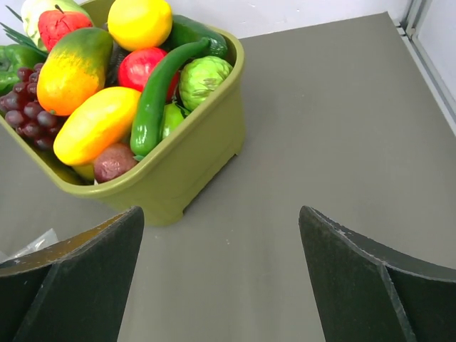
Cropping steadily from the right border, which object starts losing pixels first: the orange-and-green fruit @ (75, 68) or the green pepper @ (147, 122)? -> the green pepper
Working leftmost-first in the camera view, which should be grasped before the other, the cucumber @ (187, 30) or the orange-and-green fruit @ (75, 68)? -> the orange-and-green fruit
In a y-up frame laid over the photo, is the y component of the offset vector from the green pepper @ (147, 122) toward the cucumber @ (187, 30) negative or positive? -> positive
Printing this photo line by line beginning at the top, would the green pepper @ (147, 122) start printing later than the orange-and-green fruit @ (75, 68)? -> yes
